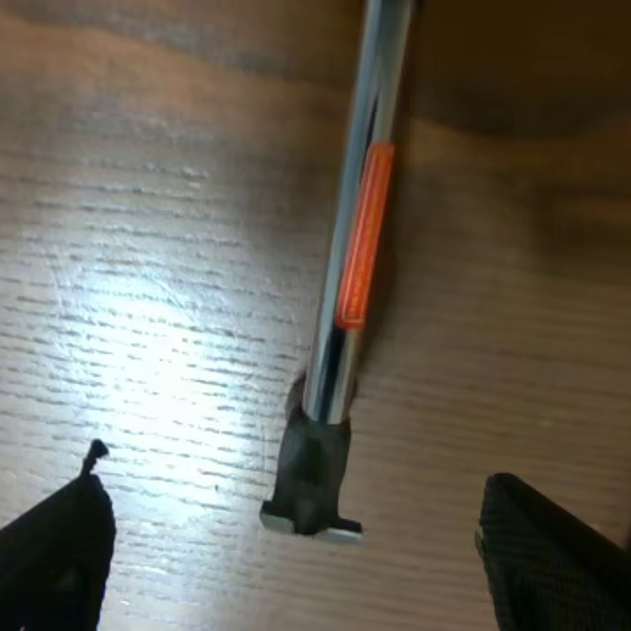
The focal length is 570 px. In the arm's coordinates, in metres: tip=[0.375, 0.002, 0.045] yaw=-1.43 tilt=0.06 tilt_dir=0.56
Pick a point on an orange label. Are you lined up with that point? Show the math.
Orange label: pixel (381, 151)
Where the gripper would land: (296, 435)
Error right in the image ≈ 0.015 m
Error up in the image ≈ 0.056 m
Image right, in the arm's axes = (cos(yaw), sin(yaw)) = (cos(-1.43), sin(-1.43)) = (0.140, -0.990)
Image up, in the arm's axes = (-sin(yaw), cos(yaw)) = (0.990, 0.140)
Move = error right · image right + error up · image up = 0.015 · (0.140, -0.990) + 0.056 · (0.990, 0.140) = (0.058, -0.007) m
New position = tip + move = (0.375, 0.002) + (0.058, -0.007) = (0.433, -0.005) m
Length of the move = √(0.058² + (-0.007)²) = 0.058 m
Lined up (within 0.02 m)? 0.058 ≥ 0.02, so no
